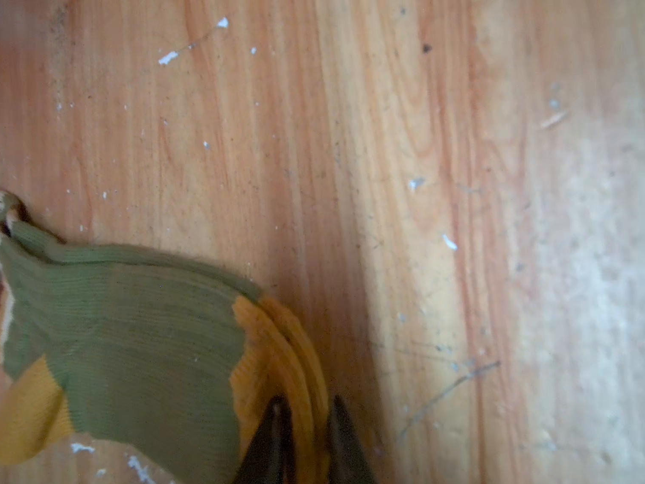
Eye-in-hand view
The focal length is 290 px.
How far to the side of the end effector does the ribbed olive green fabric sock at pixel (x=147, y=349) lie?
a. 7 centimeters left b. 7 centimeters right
a
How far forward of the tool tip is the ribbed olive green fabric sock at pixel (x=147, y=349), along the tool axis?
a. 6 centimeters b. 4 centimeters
b
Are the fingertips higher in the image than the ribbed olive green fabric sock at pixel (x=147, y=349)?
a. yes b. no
b
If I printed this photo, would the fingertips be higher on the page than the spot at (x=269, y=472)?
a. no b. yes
b
